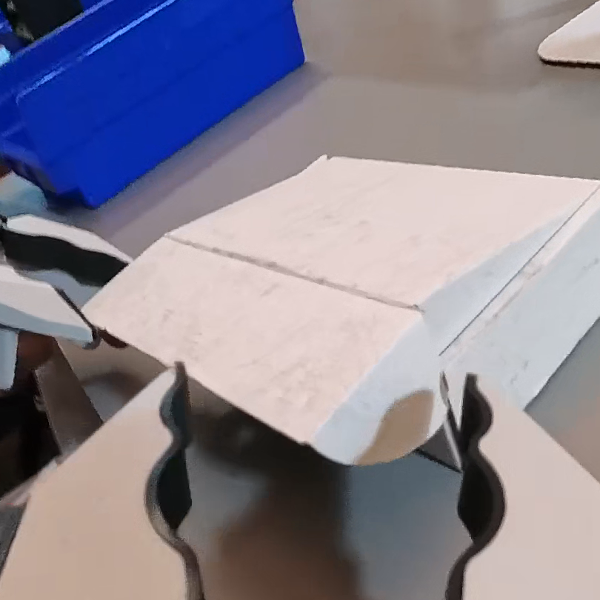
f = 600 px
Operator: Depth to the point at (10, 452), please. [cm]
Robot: About 156.0 cm.
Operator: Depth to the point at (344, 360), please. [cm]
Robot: About 16.9 cm.
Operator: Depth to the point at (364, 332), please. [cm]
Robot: About 17.6 cm.
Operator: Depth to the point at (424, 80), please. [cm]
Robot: About 51.2 cm.
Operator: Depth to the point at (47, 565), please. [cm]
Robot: About 7.6 cm.
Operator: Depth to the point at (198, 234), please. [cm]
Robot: About 26.9 cm.
